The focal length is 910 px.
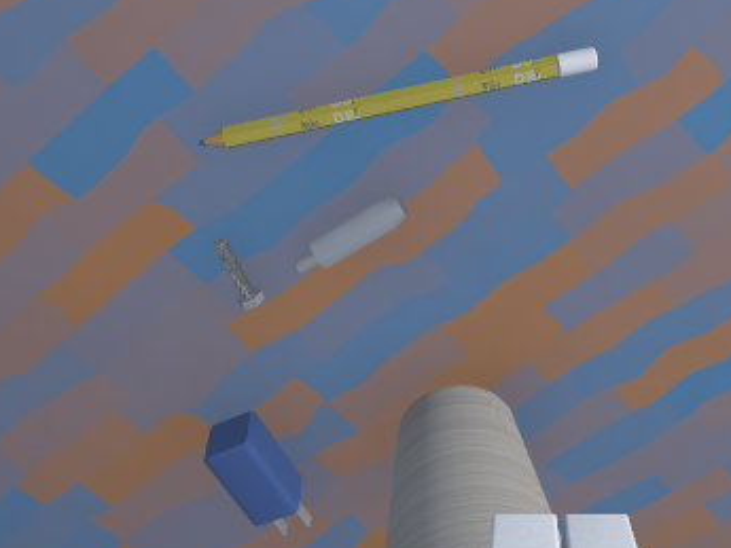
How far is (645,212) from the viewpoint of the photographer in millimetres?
367

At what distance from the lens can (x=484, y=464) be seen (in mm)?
356

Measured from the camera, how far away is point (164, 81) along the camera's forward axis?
340mm

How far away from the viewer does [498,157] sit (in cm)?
35.5

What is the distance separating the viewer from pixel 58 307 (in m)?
0.389

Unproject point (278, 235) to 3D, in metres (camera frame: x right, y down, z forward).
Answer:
(-0.034, -0.015, 0.372)

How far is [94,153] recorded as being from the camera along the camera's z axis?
35.5 centimetres

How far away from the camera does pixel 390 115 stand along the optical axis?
34.6 centimetres

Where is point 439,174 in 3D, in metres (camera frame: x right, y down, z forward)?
(0.029, -0.039, 0.358)

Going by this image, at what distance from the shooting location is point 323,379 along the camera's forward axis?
409 millimetres
